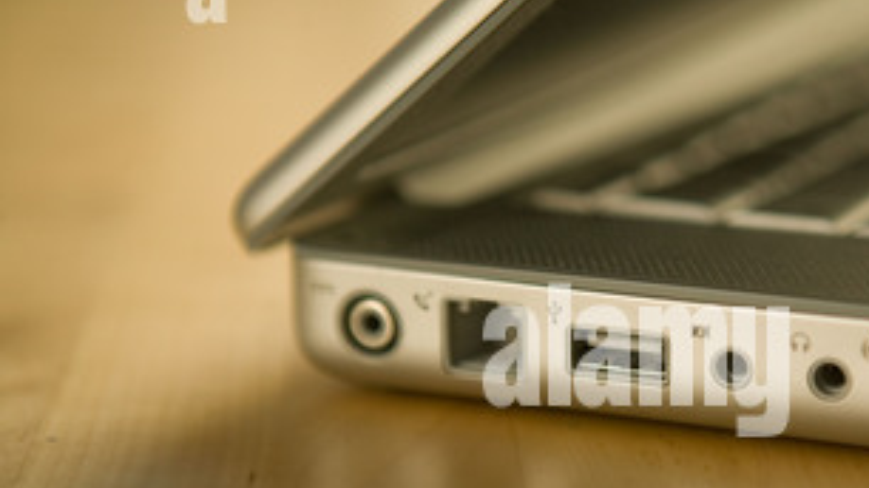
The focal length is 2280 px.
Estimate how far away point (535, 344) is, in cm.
29.9
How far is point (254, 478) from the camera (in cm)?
29.3
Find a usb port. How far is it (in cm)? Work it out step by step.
Location: (620, 356)
Endpoints: (575, 350), (665, 364)
Apparent span = √((665 - 575)² + (364 - 350)²) = 91 px
Real span ≈ 1.2 cm
Depth = focal length · real span / apparent span = 2280 · 1.2 / 91 = 30.1 cm
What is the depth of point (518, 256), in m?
0.301
